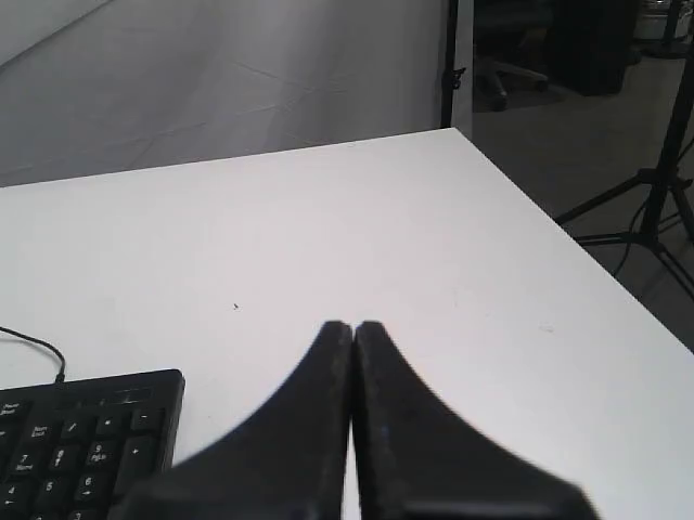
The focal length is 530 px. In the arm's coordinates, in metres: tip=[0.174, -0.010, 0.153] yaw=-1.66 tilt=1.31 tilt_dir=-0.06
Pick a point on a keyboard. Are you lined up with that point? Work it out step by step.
Keyboard: pixel (88, 444)
Going straight down, the gripper lands: below the image
Gap right in the image ~ -0.156 m
Gap up in the image ~ 0.101 m
Image right, in the arm's axes = (cos(yaw), sin(yaw)) = (cos(-1.66), sin(-1.66)) = (-0.089, -0.996)
Image up, in the arm's axes = (-sin(yaw), cos(yaw)) = (0.996, -0.089)
Move = gap right * image right + gap up * image up = -0.156 * (-0.089, -0.996) + 0.101 * (0.996, -0.089) = (0.114, 0.146) m
New position = tip + move = (0.174, -0.010) + (0.114, 0.146) = (0.288, 0.136) m
Distance to move = sqrt(0.114**2 + 0.146**2) = 0.185 m
Lined up (within 0.02 m)? 0.185 >= 0.02, so no
